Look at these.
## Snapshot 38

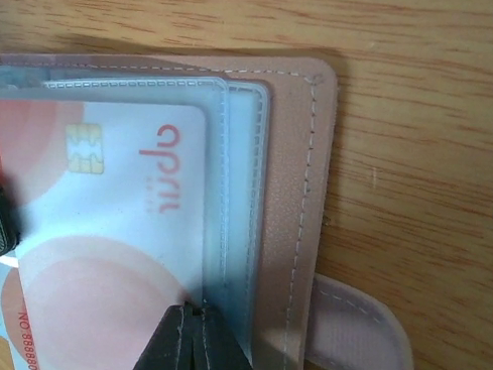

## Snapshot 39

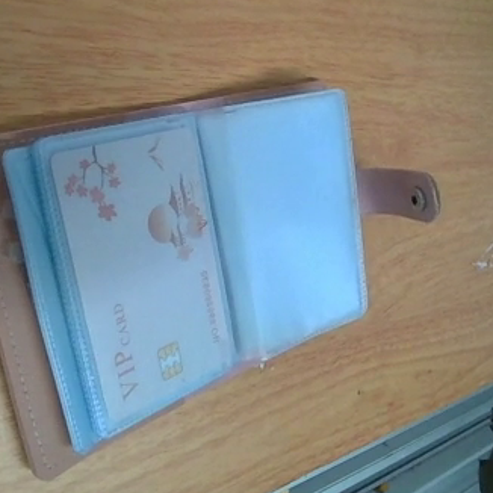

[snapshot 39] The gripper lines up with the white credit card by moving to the left.
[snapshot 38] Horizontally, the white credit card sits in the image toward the left.
